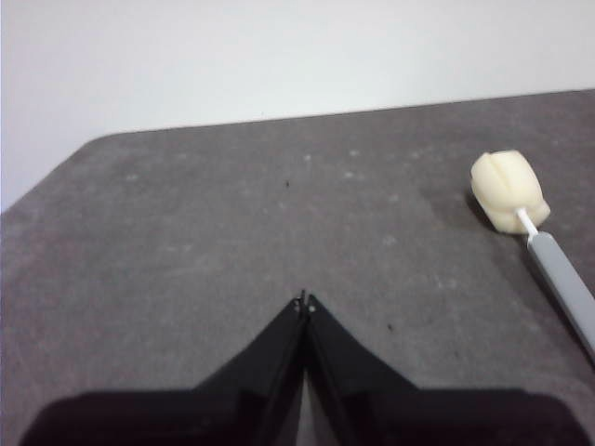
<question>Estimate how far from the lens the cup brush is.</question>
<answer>33.5 centimeters</answer>
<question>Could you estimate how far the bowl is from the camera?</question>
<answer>Not in frame</answer>
